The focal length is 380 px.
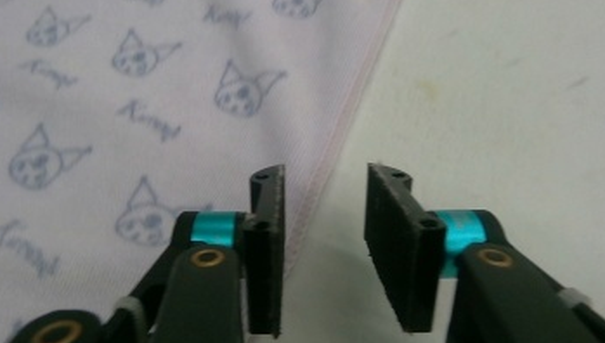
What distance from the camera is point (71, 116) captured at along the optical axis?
0.150 m

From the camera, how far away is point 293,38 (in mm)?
164

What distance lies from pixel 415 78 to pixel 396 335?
0.311ft

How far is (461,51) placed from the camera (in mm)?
155

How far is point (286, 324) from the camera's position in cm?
10.6

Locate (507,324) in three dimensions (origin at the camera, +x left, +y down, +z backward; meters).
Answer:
(-0.030, 0.022, -0.055)

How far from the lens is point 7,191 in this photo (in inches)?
5.24

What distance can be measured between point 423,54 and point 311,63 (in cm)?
4.5

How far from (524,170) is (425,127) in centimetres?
3.5

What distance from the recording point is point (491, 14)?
165 mm

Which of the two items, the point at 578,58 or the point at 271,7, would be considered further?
the point at 271,7

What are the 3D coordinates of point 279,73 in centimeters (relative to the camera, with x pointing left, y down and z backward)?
(0.9, -4.0, -15.5)

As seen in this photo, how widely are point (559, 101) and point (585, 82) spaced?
0.015 metres

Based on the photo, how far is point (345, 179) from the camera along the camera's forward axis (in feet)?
0.420

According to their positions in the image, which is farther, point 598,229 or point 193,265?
point 598,229

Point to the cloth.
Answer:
(94, 89)

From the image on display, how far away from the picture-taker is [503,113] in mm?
139
